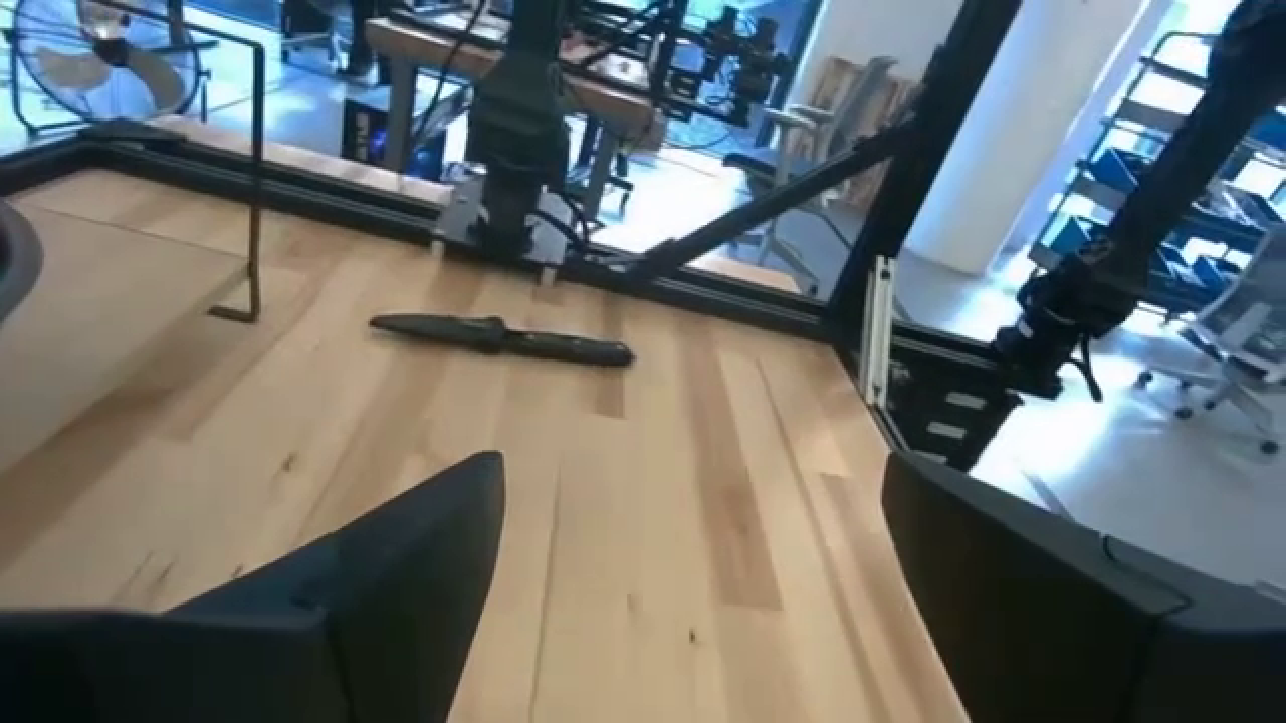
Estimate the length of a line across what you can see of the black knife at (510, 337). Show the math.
Actual size ≈ 20.1 cm
Edge pixels: (370, 321), (632, 351)
Size in the image = √((632 - 370)² + (351 - 321)²) = 264 px
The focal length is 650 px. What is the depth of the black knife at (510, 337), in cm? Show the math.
Distance = focal length × actual size / size in the image = 650 × 20.1 / 264 = 49.5 cm
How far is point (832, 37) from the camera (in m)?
3.67
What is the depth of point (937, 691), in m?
0.34
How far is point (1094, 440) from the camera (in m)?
2.77
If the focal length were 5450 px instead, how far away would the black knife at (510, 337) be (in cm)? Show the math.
Distance = focal length × actual size / size in the image = 5450 × 20.1 / 264 = 414.9 cm
